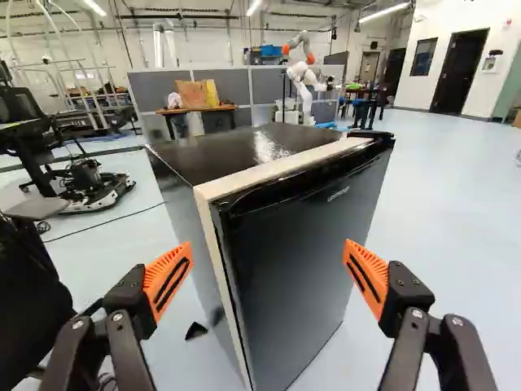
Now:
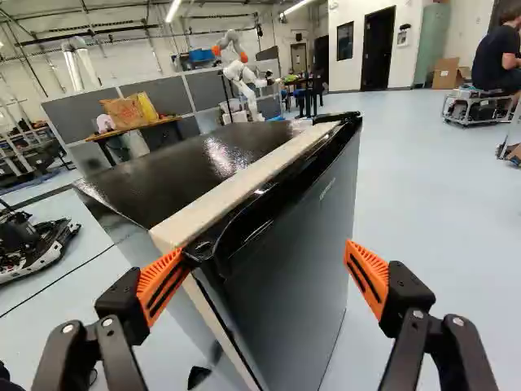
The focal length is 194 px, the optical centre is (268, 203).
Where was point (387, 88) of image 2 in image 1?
[461, 115]
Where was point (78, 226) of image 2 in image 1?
[134, 182]
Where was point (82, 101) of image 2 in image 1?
[160, 77]
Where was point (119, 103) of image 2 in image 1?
[189, 85]
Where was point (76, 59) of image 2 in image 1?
[162, 39]
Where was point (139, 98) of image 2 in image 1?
[207, 84]
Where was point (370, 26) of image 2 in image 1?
[456, 45]
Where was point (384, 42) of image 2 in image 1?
[468, 65]
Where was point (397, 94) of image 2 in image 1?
[471, 124]
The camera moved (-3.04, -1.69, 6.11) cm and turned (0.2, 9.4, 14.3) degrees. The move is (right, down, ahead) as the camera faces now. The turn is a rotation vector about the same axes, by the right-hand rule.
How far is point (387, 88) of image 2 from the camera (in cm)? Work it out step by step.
In image 1: (461, 115)
Lens distortion: too large to triangulate
Depth by eye: about 610.5 cm
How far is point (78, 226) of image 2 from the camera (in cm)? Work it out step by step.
In image 1: (134, 182)
Lens distortion: small
With the camera's turn undone = (134, 182) rotated by (-0.2, -9.4, -14.3) degrees = (80, 223)
Disparity in y = 223 - 226 = -3 px, too small to triangulate
Depth by eye: about 192.2 cm
